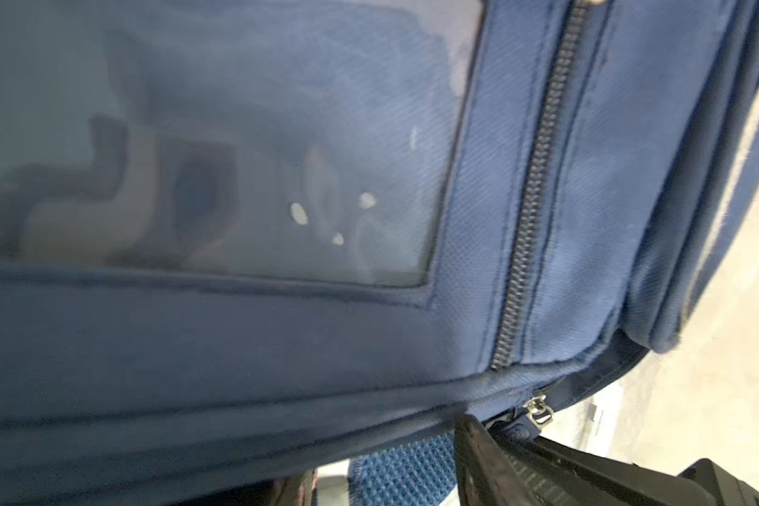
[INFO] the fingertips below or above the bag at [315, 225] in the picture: below
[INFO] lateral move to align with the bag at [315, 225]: 0.5 inches left
